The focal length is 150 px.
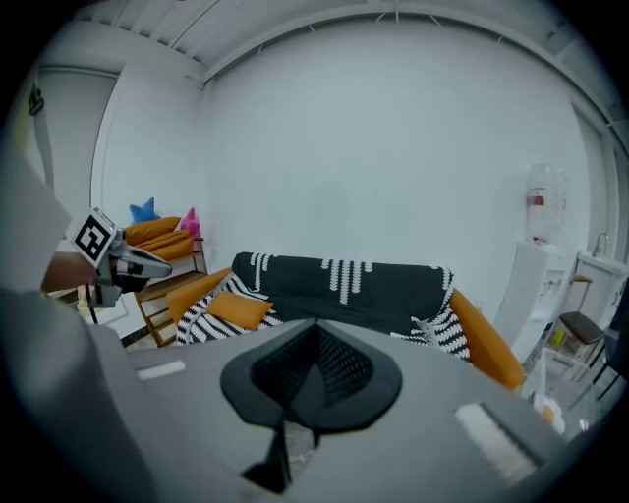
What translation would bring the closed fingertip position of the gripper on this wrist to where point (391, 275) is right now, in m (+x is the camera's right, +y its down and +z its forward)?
(0.419, 0.096, 0.666)

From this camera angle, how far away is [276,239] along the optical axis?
1.06 metres

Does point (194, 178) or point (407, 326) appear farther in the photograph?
point (194, 178)

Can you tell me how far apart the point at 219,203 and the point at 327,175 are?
1022mm

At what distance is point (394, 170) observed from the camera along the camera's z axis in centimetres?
71.8

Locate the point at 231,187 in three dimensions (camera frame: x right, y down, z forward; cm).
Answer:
(-73.5, -52.6, 110.6)

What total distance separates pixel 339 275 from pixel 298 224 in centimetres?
42.7

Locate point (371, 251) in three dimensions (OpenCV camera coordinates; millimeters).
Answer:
(316, 13, 852)

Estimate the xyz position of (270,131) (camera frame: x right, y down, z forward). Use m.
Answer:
(-0.346, -0.865, 0.895)

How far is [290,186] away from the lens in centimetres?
93.7

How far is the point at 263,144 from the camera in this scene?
3.066 ft

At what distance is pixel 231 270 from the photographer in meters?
1.12

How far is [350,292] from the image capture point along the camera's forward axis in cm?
83.9

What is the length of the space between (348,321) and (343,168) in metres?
0.87

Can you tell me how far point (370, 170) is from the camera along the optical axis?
762 mm

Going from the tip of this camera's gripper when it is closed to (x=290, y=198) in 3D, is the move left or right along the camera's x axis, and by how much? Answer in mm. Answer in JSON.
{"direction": "left", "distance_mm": 177}

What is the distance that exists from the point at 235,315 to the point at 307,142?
3.629 ft

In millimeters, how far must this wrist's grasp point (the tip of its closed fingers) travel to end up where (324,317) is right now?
760

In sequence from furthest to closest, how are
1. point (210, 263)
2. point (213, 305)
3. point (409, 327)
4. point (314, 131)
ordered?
point (210, 263), point (314, 131), point (213, 305), point (409, 327)

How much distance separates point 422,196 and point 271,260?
104.5 cm

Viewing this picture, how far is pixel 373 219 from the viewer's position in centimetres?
81.3

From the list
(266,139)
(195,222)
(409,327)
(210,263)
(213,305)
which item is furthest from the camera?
(210,263)

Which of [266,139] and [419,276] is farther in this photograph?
[266,139]

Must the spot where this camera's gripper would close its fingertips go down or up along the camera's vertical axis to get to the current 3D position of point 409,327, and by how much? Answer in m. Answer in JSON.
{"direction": "down", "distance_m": 0.345}

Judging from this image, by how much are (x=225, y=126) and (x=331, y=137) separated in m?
1.06

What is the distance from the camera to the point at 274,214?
1019mm
